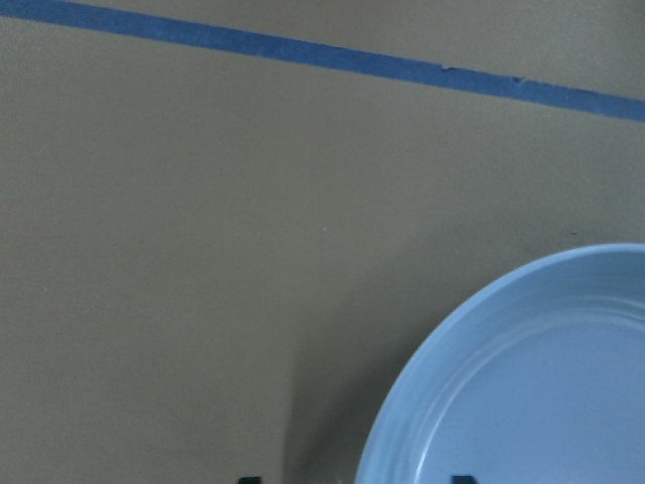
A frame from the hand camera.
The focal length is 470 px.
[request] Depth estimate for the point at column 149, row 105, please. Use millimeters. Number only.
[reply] 173
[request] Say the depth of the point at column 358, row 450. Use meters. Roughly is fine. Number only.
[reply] 0.17
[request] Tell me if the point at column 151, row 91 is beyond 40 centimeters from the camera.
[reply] No
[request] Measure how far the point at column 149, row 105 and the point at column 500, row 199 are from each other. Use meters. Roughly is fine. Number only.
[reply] 0.14
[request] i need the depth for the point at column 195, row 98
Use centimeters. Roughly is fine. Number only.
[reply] 17
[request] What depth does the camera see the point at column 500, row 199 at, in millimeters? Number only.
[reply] 184
